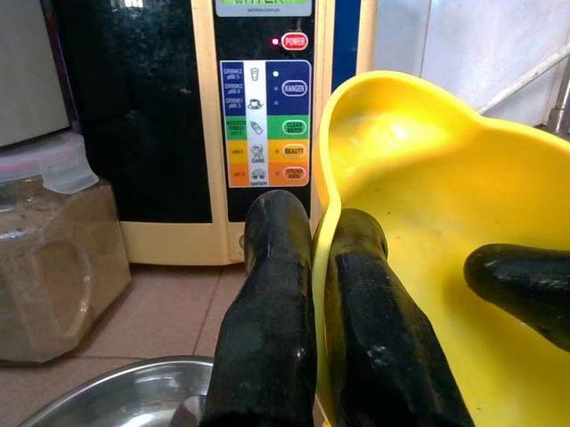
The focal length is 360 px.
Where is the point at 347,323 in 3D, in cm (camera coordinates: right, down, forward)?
(1.0, 1.9, 6.1)

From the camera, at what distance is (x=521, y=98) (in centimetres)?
44.7

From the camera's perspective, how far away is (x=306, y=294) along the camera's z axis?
63 millimetres

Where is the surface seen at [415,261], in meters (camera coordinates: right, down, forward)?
(0.051, 0.019, 0.142)

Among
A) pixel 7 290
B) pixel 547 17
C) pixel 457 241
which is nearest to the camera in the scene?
pixel 457 241

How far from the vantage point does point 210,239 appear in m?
0.319

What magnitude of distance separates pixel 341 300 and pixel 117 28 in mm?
277

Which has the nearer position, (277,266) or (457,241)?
(277,266)

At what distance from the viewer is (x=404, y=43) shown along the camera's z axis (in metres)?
0.423

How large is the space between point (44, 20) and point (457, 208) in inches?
11.63

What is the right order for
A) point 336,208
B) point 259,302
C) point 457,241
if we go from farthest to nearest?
point 457,241 > point 336,208 > point 259,302

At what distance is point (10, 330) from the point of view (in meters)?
0.226

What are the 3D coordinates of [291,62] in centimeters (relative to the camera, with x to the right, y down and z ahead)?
(0.3, -11.2, 26.6)

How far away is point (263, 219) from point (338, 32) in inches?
8.69

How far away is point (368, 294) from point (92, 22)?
0.290 meters

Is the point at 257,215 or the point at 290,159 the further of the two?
the point at 290,159

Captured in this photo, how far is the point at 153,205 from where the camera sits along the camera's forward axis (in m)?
0.306

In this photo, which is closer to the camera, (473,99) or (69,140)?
(69,140)

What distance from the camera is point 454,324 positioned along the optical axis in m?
0.135

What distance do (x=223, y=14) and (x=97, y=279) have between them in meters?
0.215

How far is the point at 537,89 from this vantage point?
44.3 cm

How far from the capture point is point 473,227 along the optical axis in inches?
5.56

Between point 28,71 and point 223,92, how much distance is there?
0.419 feet
